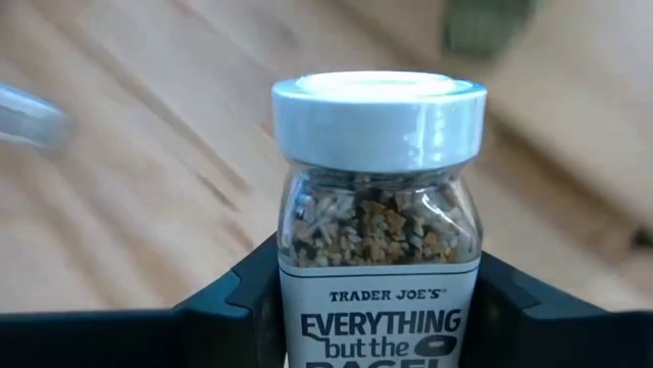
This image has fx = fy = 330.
Input: Find the distance between the point at 583,102 and the camera.
Output: 0.201 meters
Input: The point at 512,178 — depth?
Output: 0.244 meters
Input: So how far away from us is the point at 115,149 in this picture?
Output: 0.310 meters
Input: Can you tell how far the point at 135,275 is from the camera?
Output: 0.293 meters
Input: So is the point at 562,18 further from the camera than 0.1 meters, would you say?
Output: Yes
Input: Camera distance of the point at 444,313?
Output: 0.067 meters
